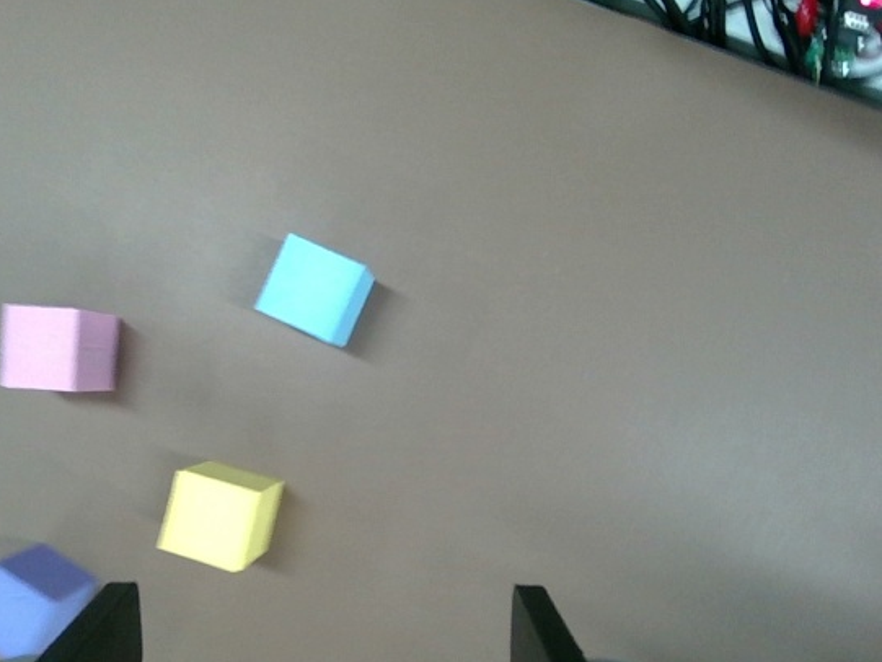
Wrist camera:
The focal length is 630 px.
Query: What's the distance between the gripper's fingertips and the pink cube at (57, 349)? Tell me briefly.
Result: roughly 391 mm
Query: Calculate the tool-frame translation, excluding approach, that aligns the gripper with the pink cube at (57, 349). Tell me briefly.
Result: Shift 222 mm to the left and 59 mm up.
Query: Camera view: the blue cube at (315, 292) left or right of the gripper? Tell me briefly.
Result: I'm going with left.
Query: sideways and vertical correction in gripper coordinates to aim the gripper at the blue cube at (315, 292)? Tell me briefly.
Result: Go 26 mm to the left and 100 mm up.
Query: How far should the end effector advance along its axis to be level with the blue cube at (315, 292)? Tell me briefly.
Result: 293 mm ahead.
